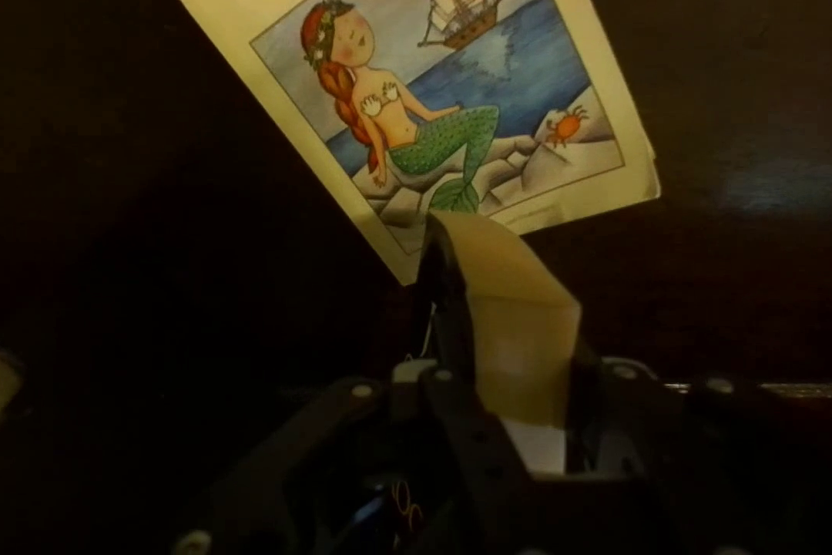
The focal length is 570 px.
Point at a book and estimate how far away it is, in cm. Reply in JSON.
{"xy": [447, 105], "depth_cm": 23.1}
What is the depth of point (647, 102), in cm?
25.4
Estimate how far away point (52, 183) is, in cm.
27.7
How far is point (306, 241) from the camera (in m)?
0.291
